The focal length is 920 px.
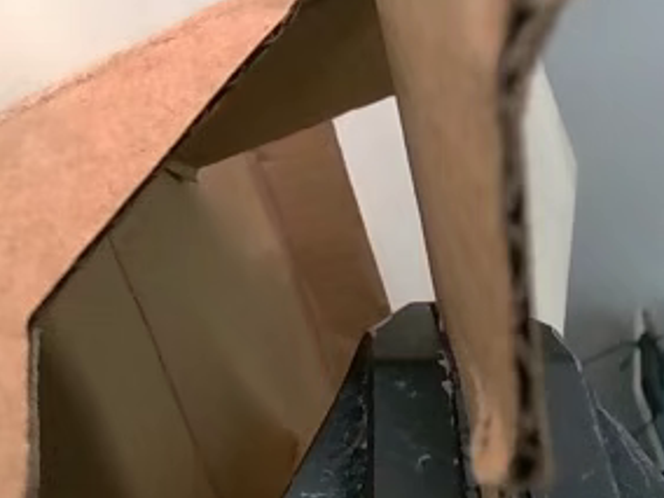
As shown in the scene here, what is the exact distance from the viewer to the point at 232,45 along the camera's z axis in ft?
0.220

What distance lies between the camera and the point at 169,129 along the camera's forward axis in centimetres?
6.4

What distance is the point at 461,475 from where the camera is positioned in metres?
0.067

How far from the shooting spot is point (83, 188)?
0.062 meters

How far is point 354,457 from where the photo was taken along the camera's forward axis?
70 millimetres

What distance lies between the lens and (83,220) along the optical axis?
0.062 metres
